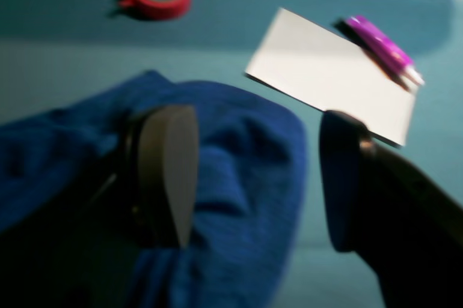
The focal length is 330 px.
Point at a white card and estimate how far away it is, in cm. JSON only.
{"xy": [330, 84], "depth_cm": 26.2}
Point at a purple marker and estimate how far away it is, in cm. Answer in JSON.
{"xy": [381, 49], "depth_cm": 27.3}
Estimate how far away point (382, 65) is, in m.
0.28
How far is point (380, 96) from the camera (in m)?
0.27
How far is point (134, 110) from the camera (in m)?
0.23
